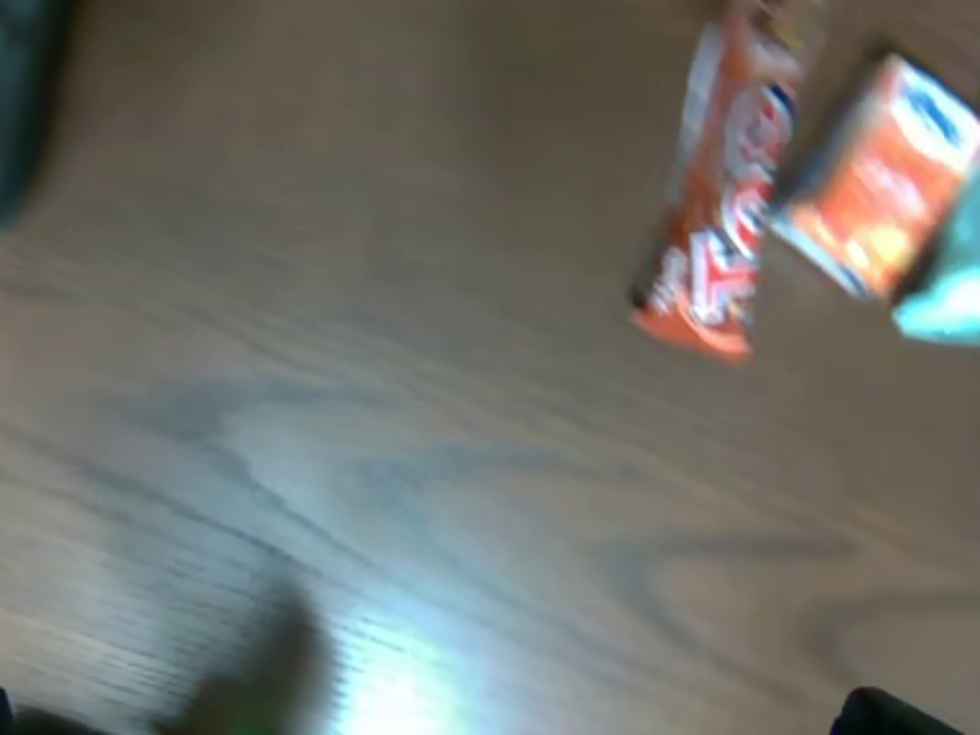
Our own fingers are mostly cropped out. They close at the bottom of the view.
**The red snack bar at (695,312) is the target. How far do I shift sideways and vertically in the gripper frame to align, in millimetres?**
To line the gripper up with the red snack bar at (695,312) in its own frame, it should move 111 mm right and 28 mm down.

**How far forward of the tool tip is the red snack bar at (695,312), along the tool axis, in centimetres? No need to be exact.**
The along-axis distance from the fingertips to the red snack bar at (695,312) works out to 25 cm.

